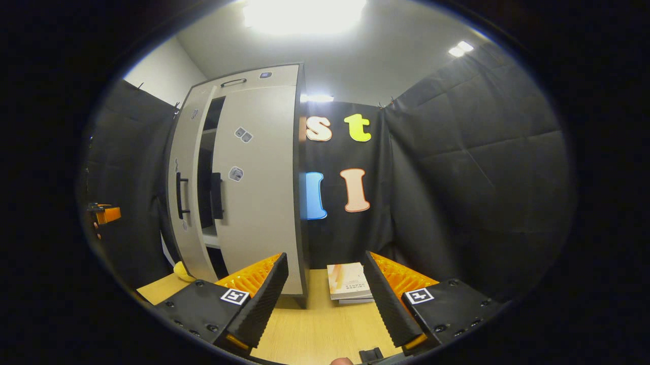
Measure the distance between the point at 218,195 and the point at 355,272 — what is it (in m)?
0.645

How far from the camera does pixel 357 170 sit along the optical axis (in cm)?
100.5

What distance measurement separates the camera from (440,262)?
1.871 ft

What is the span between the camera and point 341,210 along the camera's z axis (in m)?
0.934

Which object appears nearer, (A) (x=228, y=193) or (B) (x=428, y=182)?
(A) (x=228, y=193)

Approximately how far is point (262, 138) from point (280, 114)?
0.100 meters

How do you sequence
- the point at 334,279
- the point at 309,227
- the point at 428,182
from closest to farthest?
1. the point at 334,279
2. the point at 428,182
3. the point at 309,227

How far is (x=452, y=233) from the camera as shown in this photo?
0.541 m

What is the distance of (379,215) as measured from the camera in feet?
3.283

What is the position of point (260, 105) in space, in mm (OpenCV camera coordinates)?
(-204, -287, 411)

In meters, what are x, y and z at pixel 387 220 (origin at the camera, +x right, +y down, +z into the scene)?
(0.410, 0.260, 0.989)

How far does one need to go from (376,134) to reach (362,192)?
525mm

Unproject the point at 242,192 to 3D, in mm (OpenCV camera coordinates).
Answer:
(-230, 20, 405)

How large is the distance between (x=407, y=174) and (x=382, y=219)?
0.367 m

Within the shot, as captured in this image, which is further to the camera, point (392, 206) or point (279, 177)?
point (392, 206)

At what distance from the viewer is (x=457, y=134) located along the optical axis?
0.501 meters

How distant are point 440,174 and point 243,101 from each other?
0.897 metres

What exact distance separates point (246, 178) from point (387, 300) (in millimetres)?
436

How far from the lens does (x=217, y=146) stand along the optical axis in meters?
0.399

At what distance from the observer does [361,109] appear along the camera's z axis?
1.141m

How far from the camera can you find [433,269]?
593 millimetres

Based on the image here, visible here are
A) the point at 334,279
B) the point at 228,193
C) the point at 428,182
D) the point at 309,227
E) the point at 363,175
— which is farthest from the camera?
the point at 363,175

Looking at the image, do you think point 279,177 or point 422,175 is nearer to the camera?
point 279,177
